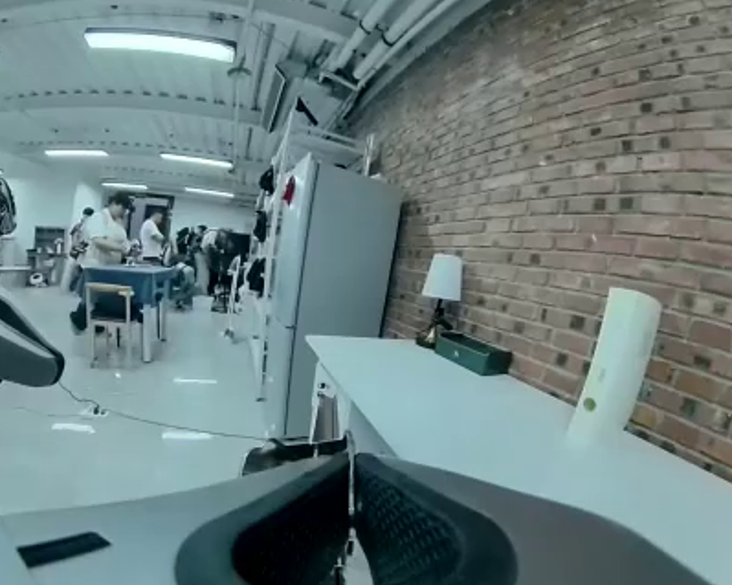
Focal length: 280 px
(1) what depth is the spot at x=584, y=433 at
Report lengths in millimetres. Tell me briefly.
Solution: From where the picture was taken, the spot at x=584, y=433 is about 442 millimetres away.
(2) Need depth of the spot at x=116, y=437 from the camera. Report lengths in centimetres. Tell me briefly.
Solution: The spot at x=116, y=437 appears at a camera distance of 100 centimetres.
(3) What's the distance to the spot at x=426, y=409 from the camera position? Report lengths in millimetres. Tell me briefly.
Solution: Measured from the camera, the spot at x=426, y=409 is 558 millimetres away.
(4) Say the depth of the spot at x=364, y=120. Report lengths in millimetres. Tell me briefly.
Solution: The spot at x=364, y=120 appears at a camera distance of 2321 millimetres.
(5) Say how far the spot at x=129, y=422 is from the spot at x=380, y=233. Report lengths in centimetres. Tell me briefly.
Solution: The Euclidean distance from the spot at x=129, y=422 to the spot at x=380, y=233 measures 178 centimetres.
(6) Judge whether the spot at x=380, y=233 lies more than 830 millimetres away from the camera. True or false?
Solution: True
